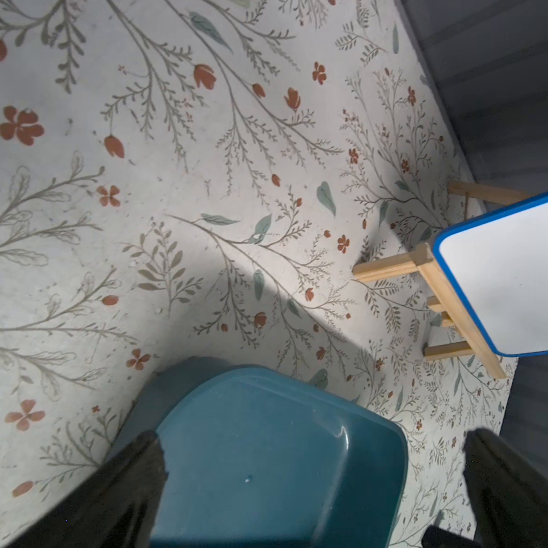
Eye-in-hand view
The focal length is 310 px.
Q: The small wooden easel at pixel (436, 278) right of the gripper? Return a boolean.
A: True
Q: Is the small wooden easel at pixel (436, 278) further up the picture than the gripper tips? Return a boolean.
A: True.
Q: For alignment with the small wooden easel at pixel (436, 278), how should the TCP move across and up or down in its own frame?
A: The gripper should go 104 mm to the right and 37 mm down.
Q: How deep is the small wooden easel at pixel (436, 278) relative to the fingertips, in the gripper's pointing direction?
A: 166 mm from the fingertips.
